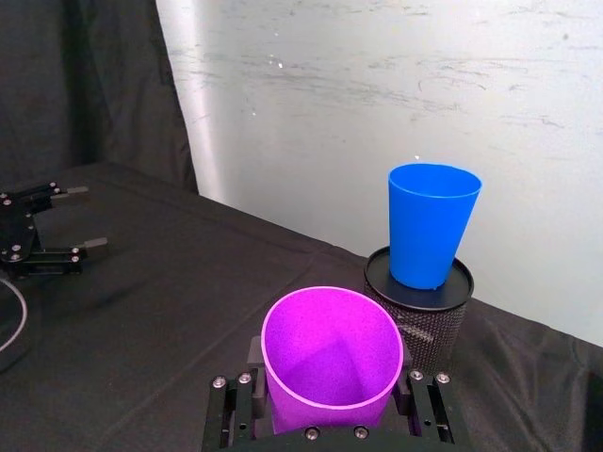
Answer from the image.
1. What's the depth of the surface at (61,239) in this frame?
52.9 centimeters.
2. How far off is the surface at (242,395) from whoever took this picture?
12.8 centimeters.
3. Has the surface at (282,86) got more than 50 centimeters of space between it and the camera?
Yes.
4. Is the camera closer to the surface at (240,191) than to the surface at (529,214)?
No.
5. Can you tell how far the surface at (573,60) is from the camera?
51.2 centimeters.
